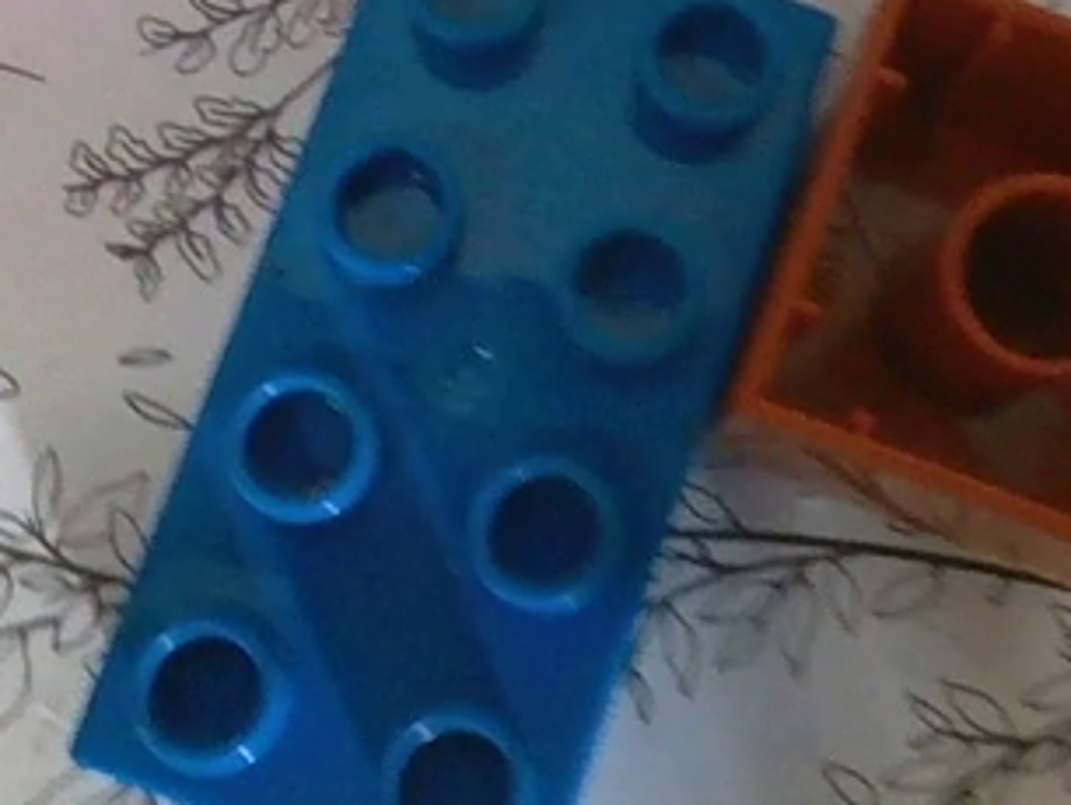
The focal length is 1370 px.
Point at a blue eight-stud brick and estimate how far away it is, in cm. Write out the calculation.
Position in the image: (449, 397)
Opposite edges: (236, 316), (684, 477)
Apparent size = √((684 - 236)² + (477 - 316)²) = 476 px
True size ≈ 3.1 cm
Distance = focal length · true size / apparent size = 1370 · 3.1 / 476 = 8.9 cm
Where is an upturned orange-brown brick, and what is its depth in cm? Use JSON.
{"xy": [1051, 320], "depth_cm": 9.7}
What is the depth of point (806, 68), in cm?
9.2
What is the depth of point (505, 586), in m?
0.085
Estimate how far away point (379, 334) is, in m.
0.090
